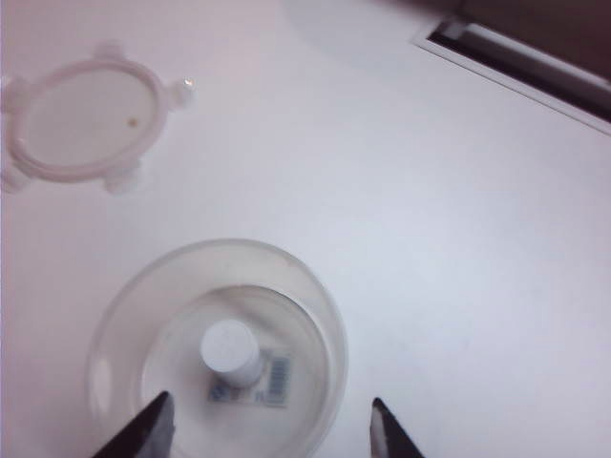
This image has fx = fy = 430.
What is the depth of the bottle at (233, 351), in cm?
24.7
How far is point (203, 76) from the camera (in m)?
0.47
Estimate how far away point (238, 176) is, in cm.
40.8
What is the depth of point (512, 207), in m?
0.38
